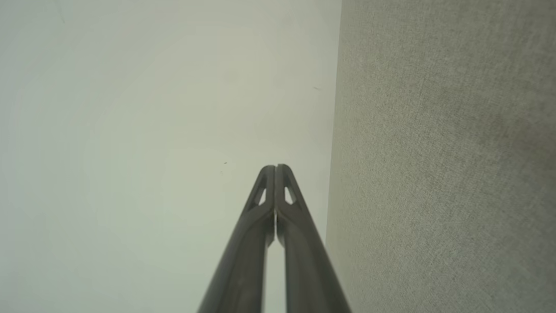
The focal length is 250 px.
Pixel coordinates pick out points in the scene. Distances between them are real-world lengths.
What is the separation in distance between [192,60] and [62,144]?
0.825 feet

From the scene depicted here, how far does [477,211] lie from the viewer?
0.448 ft

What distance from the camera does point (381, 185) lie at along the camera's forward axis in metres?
0.253

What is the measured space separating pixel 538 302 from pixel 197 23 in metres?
0.453

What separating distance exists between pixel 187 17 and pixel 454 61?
36.1cm

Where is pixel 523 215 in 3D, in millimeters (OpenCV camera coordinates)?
(117, 28, 111)

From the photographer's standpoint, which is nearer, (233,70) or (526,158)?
(526,158)

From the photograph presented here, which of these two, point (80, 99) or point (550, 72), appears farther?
point (80, 99)

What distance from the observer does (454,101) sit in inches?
5.94

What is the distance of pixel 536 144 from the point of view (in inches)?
4.10

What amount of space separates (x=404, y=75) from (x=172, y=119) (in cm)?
34.1

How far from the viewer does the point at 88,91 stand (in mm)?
385

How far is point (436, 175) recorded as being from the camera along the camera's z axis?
0.170 metres

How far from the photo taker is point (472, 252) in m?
0.141

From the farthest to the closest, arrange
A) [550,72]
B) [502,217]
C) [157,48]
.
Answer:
[157,48] → [502,217] → [550,72]

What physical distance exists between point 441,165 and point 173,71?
377 millimetres

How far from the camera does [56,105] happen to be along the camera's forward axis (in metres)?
0.390

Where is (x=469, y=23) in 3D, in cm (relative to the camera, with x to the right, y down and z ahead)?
(10.8, -7.5, 13.8)

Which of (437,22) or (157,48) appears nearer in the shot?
(437,22)

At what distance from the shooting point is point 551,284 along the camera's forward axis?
0.098 metres

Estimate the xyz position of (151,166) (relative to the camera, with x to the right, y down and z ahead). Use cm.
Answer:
(-21.7, 1.8, 43.6)

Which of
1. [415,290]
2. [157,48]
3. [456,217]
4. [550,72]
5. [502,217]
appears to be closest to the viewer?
[550,72]

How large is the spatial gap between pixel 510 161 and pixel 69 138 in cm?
53.4
